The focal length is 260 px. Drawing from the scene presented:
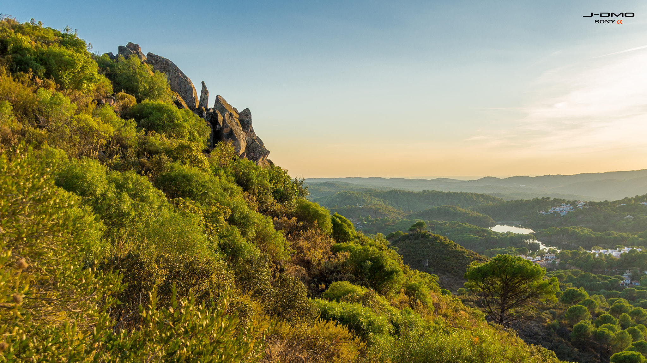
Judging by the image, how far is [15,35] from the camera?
23391 mm

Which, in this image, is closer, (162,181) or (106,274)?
(106,274)

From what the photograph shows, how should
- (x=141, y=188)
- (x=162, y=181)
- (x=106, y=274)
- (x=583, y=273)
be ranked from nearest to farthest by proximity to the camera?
1. (x=106, y=274)
2. (x=141, y=188)
3. (x=162, y=181)
4. (x=583, y=273)

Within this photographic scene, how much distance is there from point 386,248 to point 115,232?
32.3 metres

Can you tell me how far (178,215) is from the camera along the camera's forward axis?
518 inches

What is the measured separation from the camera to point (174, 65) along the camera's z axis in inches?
1797

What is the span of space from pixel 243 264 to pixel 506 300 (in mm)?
33406

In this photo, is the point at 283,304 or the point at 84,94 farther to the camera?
the point at 84,94

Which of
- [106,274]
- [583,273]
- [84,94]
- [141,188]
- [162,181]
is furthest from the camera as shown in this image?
[583,273]

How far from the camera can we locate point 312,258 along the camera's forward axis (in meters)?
21.2

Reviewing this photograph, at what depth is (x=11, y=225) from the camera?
4738mm

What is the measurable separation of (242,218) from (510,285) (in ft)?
103

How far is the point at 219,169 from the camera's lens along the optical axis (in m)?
25.5

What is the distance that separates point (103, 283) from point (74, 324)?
2287 mm

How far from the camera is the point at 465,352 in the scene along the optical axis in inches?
318

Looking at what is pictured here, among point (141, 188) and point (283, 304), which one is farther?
point (141, 188)

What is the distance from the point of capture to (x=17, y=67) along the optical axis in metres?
21.6

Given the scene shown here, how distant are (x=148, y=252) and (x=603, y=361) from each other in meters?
51.4

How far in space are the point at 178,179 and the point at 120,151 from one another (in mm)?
5566

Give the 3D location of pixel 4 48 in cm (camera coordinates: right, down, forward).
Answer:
(-2793, -1166, 2275)

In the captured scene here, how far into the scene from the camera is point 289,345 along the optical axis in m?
8.52

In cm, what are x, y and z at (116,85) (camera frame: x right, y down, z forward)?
(-2653, -1230, 3331)

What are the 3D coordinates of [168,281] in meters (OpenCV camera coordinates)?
(-4.44, 2.87, 7.43)
